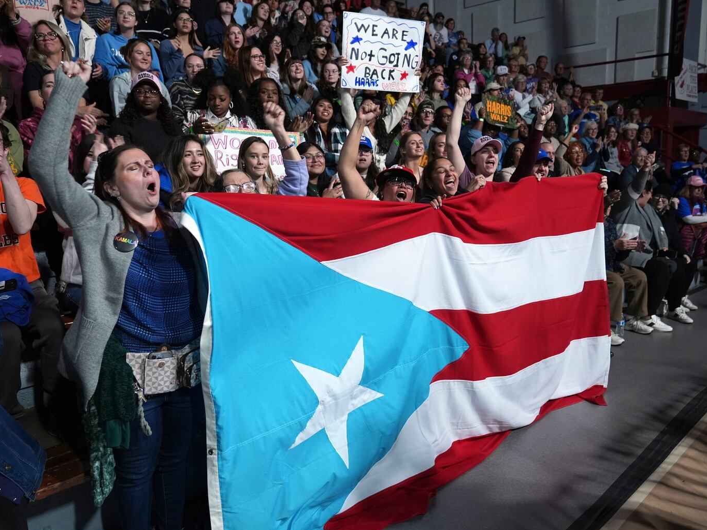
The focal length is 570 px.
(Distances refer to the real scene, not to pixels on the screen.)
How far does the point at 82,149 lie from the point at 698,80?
1510cm

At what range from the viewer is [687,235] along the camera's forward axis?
693 cm

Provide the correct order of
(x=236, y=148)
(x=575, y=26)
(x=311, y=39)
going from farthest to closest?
(x=575, y=26)
(x=311, y=39)
(x=236, y=148)

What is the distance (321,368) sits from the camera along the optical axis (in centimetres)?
231

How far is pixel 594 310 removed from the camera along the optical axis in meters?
3.74

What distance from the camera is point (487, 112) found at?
26.8 ft

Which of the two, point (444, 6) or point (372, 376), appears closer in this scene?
point (372, 376)

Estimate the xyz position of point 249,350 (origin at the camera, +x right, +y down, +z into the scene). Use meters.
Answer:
(-0.38, 0.32, 2.10)

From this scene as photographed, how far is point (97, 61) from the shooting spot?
518 centimetres

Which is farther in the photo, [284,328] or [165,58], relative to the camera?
[165,58]

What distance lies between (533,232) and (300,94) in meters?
3.63

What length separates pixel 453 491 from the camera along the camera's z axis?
274 centimetres

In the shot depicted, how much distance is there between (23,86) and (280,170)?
2.13 metres

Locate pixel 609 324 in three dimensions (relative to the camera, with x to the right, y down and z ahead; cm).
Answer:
(173, 40, 379)

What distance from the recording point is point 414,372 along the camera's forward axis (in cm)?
271

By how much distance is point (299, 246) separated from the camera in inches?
91.2

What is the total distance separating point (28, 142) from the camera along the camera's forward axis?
13.2 feet

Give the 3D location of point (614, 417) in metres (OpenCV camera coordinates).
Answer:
(1.62, 0.95, 3.49)

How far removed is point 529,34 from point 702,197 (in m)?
10.0

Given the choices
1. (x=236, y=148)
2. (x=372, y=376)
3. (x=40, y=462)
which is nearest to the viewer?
(x=40, y=462)

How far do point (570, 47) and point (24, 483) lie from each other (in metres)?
16.2

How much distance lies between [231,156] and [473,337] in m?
2.55

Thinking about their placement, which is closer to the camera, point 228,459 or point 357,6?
point 228,459
